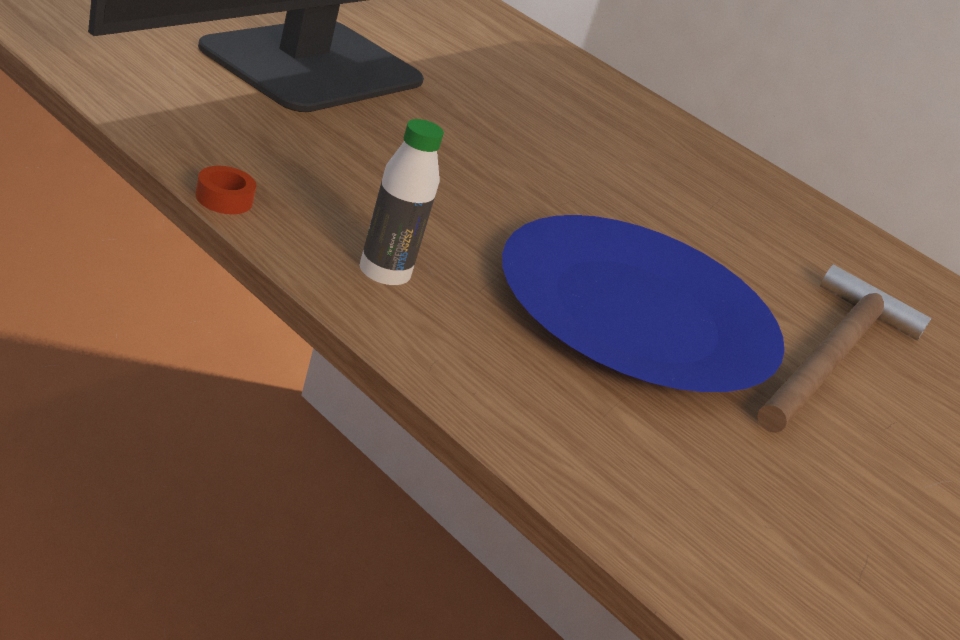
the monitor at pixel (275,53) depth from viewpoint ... 125.9 cm
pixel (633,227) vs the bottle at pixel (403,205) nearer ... The bottle at pixel (403,205)
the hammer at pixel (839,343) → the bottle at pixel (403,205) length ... 42.9 cm
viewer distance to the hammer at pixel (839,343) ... 105.1 cm
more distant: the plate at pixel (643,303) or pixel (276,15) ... Pixel (276,15)
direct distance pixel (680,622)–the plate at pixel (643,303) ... 37.9 cm
